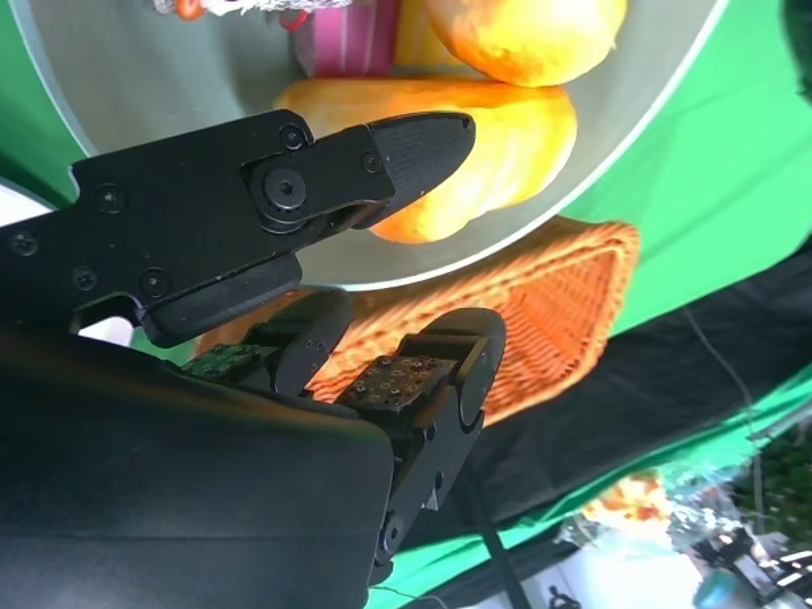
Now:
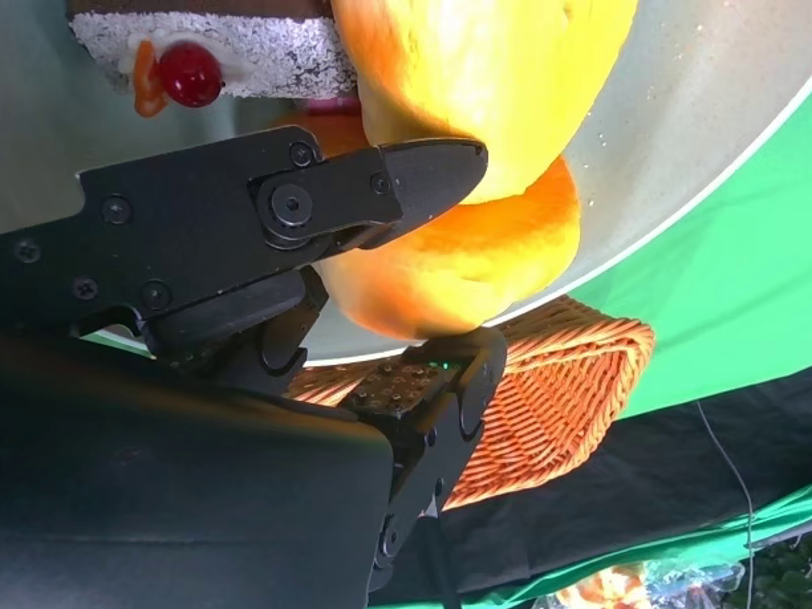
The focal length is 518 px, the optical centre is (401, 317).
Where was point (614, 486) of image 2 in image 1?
[621, 403]
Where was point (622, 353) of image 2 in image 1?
[612, 254]
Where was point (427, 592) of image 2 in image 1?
[464, 526]
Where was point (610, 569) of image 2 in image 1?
[628, 478]
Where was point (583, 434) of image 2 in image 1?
[587, 340]
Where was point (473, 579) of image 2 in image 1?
[504, 507]
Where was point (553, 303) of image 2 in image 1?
[547, 222]
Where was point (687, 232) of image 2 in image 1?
[655, 144]
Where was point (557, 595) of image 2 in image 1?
[583, 511]
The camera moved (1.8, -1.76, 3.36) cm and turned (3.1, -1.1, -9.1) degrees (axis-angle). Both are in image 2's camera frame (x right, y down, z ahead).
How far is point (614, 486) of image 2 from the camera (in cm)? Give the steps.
Match in image 1: (621, 403)
Lens distortion: small
With the camera's turn undone = (621, 403) rotated by (-3.1, 1.1, 9.1) degrees = (617, 468)
Shift in y = 468 - 486 = -18 px
Pixels from centre = 468 - 317 = 151 px
Depth = (focal length * move down - pixels from centre * move ahead) / shift = (518 * (-1.76) - 151 * 3.36) / (-18) = (-911.68 - 507.36) / (-18) = -1419.04 / (-18) = 78.8 cm
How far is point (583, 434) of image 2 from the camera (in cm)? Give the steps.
Match in image 1: (587, 340)
Lens distortion: small
With the camera's turn undone = (587, 340) rotated by (-3.1, 1.1, 9.1) degrees = (591, 399)
Shift in y = 399 - 434 = -35 px
Pixels from centre = 399 - 317 = 82 px
Depth = (focal length * move down - pixels from centre * move ahead) / shift = (518 * (-1.76) - 82 * 3.36) / (-35) = (-911.68 - 275.52) / (-35) = -1187.2 / (-35) = 33.9 cm
